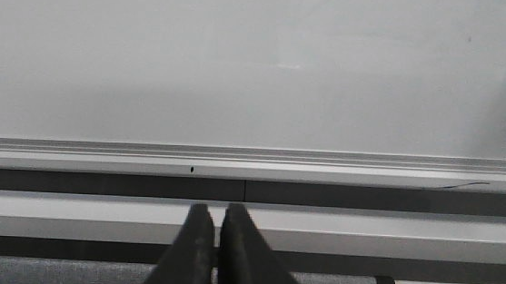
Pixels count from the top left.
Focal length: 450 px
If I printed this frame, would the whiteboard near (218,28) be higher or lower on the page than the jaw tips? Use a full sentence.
In the frame, the whiteboard near (218,28) appears higher than the jaw tips.
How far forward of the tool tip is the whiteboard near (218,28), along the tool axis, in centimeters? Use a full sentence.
Measured along the approach axis, the fingertips are short of the whiteboard near (218,28) by 8 centimeters.
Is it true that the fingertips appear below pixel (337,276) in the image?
No.
